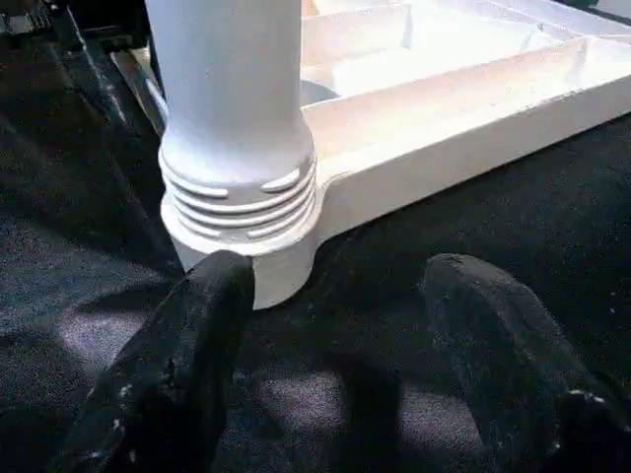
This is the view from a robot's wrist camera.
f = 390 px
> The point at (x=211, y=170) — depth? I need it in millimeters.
About 124 millimeters.
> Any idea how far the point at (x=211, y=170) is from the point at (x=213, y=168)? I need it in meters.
About 0.001 meters.
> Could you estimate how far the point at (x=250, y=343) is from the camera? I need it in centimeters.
About 15.9 centimeters.
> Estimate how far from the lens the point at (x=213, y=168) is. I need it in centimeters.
About 12.4 centimeters.
